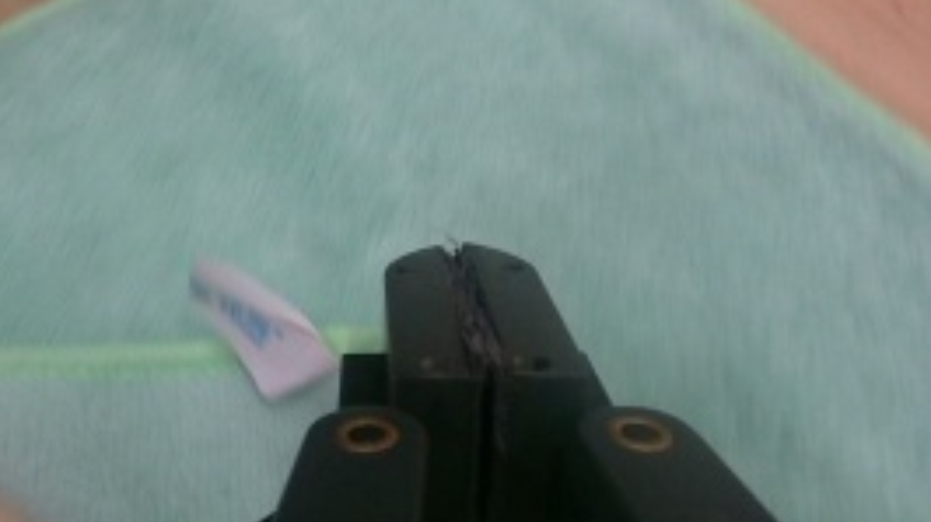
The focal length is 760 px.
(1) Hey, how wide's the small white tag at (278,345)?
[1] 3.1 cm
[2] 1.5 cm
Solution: 2
